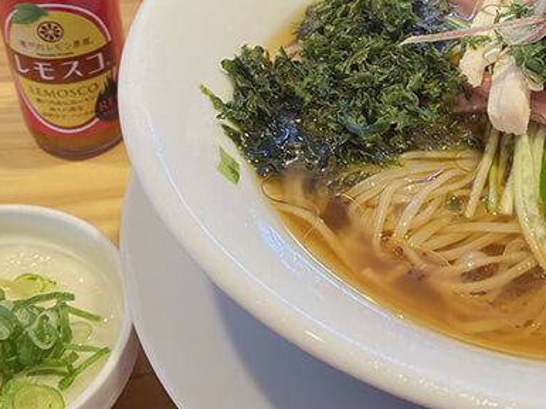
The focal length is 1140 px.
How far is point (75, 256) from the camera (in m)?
0.34
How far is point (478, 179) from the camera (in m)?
0.35
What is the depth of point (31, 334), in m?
0.30
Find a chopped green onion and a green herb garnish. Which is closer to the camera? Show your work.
Chopped green onion: pixel (7, 347), depth ≈ 30.5 cm
Green herb garnish: pixel (349, 81), depth ≈ 35.5 cm
Depths: 30.5 < 35.5
Answer: chopped green onion
